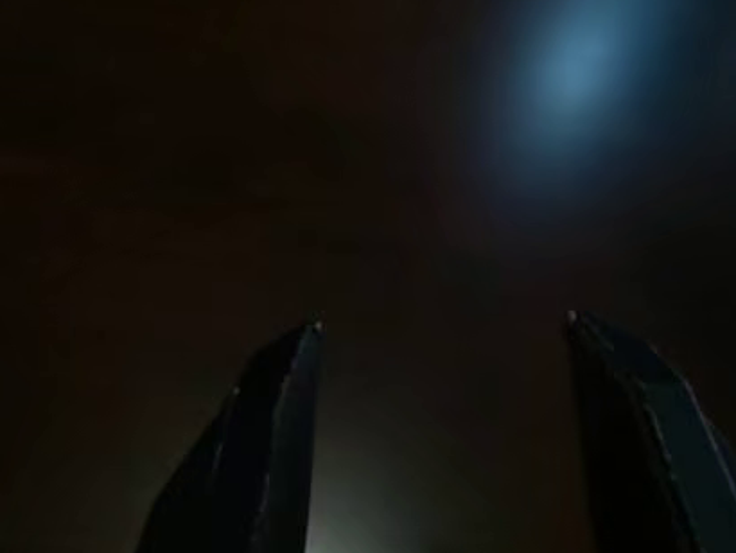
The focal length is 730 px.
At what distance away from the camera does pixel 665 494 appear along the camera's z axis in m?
0.071

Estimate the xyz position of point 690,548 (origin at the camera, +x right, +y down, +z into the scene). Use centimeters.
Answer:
(2.9, 2.5, 6.6)

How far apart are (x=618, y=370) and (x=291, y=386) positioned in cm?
3.9

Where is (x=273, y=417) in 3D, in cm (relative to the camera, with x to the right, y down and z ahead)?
(-1.0, 1.5, 8.2)

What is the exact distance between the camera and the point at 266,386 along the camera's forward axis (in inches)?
3.42

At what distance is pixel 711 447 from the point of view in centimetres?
7.4

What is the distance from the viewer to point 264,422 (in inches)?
3.18

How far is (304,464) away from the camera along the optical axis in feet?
0.306

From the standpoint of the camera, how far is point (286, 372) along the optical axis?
0.090 metres

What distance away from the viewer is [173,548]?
6.8 centimetres

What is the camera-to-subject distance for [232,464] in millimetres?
76

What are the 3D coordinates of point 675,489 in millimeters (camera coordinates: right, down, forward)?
(30, 21, 70)

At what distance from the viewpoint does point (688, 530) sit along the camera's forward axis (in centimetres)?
6.7
